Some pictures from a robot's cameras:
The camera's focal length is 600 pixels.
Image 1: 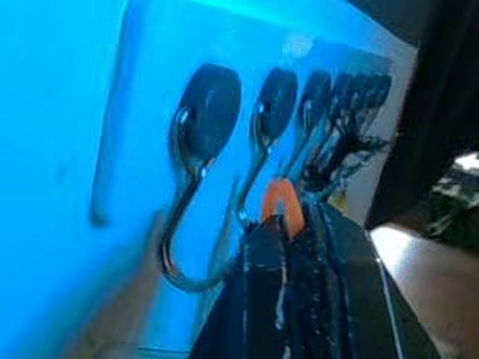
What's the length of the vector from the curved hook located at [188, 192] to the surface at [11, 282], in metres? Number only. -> 0.041
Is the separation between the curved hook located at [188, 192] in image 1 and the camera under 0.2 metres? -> yes
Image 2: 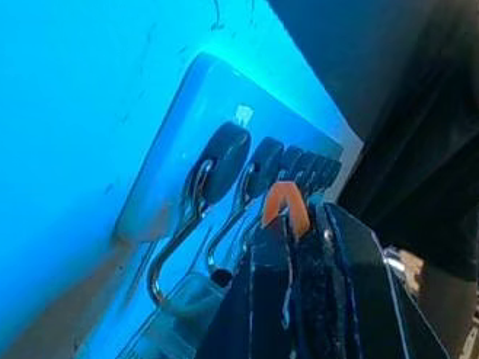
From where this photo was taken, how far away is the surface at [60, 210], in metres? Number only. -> 0.083
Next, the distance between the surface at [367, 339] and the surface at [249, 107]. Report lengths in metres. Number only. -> 0.067
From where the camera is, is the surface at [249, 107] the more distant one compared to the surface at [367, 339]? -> yes
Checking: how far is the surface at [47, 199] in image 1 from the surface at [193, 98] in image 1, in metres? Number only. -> 0.033
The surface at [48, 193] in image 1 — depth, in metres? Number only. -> 0.082
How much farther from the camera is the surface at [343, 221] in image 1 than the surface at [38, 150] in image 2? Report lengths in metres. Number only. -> 0.024
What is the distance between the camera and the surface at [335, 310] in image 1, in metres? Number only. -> 0.077
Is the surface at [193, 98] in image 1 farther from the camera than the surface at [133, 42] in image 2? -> yes
